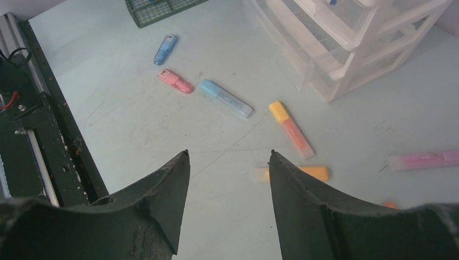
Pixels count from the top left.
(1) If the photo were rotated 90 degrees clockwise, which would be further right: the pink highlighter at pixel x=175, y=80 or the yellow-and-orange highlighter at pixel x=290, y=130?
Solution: the pink highlighter
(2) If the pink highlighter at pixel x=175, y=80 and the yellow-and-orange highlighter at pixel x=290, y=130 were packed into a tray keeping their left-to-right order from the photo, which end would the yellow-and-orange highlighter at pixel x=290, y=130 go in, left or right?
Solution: right
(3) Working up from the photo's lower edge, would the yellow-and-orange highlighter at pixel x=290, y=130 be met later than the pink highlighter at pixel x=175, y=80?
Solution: no
